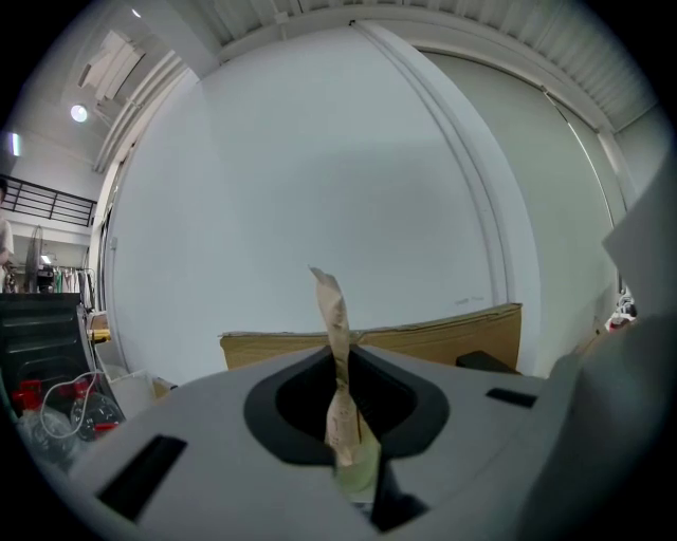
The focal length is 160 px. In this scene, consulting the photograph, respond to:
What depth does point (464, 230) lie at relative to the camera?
0.840 feet

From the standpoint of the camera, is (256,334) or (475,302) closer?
(475,302)

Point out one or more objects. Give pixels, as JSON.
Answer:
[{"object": "tan paper wrapper", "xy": [336, 349]}]

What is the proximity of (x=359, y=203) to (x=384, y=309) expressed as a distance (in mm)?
200

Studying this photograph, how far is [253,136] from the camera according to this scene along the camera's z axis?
0.338 meters

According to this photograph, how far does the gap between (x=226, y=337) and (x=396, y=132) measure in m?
0.605

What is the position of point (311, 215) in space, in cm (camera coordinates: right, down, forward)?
(-5.6, -10.6, 29.9)

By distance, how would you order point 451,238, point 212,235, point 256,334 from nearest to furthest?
point 451,238 → point 256,334 → point 212,235

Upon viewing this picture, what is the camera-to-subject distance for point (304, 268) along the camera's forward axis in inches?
11.57

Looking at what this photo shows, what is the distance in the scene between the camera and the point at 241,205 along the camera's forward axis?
0.325m

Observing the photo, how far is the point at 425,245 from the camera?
266mm

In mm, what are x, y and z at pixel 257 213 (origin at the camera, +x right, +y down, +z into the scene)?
(-181, -122, 317)

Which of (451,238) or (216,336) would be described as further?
(216,336)

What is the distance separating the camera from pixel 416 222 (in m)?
0.271

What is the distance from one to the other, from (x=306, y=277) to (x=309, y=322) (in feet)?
0.280

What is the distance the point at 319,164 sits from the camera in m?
0.304

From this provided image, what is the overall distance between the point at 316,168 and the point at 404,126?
23.8 cm

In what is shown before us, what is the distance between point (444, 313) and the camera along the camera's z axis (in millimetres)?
252
